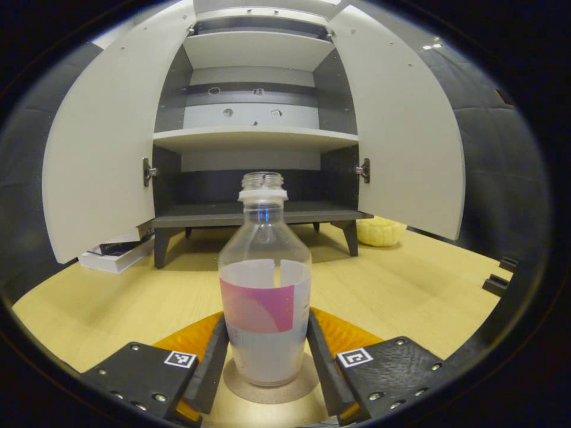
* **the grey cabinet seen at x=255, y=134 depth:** 37.0 cm.
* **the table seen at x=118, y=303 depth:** 20.8 cm.
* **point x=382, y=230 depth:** 51.3 cm.
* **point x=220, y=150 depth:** 52.6 cm.
